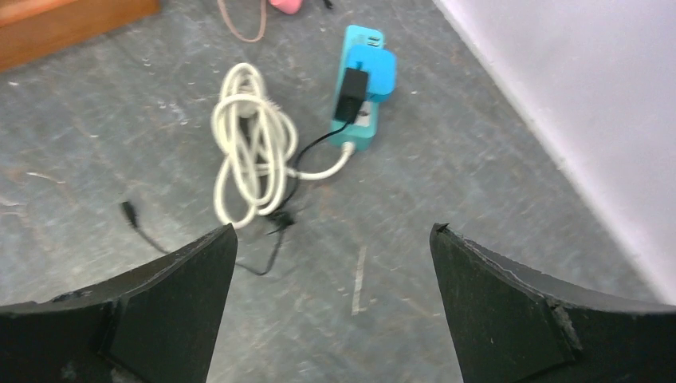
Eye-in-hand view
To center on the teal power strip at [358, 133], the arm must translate right.
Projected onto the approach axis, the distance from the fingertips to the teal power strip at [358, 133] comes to 0.208 m.
